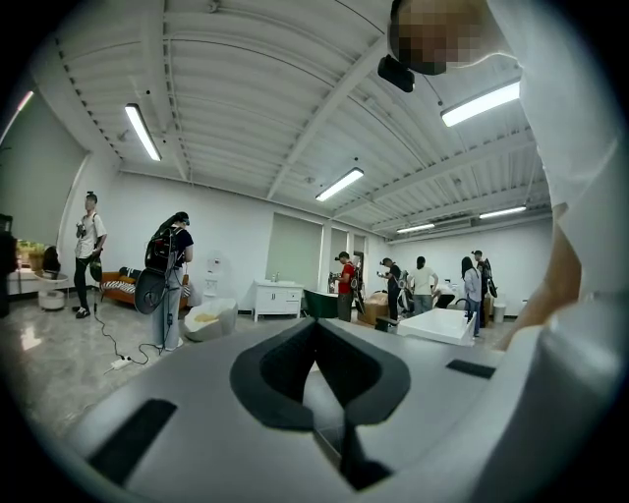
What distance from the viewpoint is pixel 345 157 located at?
83.32 inches

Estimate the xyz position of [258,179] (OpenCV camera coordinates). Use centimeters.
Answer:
(-116.3, -148.2, 285.2)

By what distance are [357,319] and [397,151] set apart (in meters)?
3.573

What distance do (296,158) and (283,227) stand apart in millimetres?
1982

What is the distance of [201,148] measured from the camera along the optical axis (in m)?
1.871

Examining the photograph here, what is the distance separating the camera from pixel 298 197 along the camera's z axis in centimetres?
360.6

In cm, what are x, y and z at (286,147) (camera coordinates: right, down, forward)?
(-42.7, -156.9, 200.6)

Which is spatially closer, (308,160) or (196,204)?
(308,160)

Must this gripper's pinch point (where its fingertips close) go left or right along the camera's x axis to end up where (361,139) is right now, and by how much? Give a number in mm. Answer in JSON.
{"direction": "right", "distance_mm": 635}

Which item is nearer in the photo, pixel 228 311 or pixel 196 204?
pixel 228 311

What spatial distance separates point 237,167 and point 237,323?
2.948m

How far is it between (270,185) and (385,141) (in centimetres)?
240.4

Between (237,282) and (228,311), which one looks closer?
(228,311)

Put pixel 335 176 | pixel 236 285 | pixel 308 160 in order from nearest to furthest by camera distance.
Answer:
pixel 308 160, pixel 335 176, pixel 236 285

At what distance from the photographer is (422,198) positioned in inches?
113.23

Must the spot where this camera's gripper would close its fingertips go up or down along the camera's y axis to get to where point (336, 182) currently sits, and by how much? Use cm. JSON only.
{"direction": "up", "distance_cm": 116.3}

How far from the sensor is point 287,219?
3802 mm

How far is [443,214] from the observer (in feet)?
9.663

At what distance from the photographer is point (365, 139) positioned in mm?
1712

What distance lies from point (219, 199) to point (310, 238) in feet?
8.151

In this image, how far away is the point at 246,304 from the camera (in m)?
3.045

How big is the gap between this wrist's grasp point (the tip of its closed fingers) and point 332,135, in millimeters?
2278

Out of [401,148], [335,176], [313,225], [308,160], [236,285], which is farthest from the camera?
[313,225]

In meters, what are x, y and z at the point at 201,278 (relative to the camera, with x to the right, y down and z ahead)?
(-2.344, 0.609, 2.643)

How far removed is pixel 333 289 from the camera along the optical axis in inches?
185.49

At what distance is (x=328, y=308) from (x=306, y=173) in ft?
9.660

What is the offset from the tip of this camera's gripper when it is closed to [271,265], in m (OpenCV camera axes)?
(-1.030, 0.339, 3.370)
